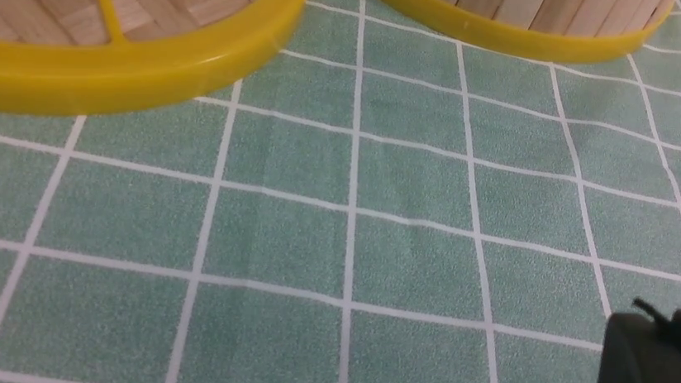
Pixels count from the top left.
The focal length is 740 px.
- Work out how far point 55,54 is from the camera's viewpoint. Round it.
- About 24 centimeters.
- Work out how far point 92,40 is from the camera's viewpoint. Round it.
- About 25 centimeters.
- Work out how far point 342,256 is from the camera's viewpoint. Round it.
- About 24 centimeters.
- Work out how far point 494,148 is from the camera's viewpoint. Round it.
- About 30 centimeters.
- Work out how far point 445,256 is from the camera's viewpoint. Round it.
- About 26 centimeters.
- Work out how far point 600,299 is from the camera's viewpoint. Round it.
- About 26 centimeters.
